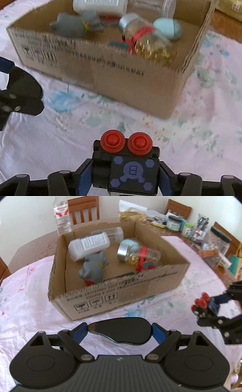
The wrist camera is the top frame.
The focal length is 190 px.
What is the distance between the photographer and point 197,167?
189 mm

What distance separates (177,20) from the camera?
366 millimetres

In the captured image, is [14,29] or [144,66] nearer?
[144,66]

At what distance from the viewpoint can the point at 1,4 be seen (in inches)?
21.47

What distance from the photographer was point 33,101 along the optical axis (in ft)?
0.583

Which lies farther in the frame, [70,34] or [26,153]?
[70,34]

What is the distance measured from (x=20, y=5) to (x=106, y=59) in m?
0.455

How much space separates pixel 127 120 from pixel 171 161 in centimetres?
7.0

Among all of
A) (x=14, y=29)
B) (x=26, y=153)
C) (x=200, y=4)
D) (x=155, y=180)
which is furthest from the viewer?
(x=200, y=4)

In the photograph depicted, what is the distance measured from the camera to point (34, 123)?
0.746ft

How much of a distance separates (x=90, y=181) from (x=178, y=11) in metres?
0.357

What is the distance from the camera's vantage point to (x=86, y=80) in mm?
242

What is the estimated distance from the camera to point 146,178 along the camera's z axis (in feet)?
0.379

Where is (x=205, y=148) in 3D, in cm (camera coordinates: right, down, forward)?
(9.6, 5.5, 20.3)

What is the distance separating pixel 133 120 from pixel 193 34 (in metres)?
0.212

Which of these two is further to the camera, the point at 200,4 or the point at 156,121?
the point at 200,4

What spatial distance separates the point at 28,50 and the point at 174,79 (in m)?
0.203

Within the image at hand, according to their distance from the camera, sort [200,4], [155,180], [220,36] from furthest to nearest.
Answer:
[220,36]
[200,4]
[155,180]

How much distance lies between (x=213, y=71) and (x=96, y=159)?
23.9cm

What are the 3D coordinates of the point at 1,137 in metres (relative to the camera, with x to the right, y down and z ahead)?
(-0.153, 0.046, 0.214)

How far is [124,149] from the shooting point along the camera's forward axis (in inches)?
5.16

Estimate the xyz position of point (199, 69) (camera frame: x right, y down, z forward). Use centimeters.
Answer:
(12.0, -4.5, 28.4)

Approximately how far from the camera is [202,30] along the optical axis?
221 millimetres
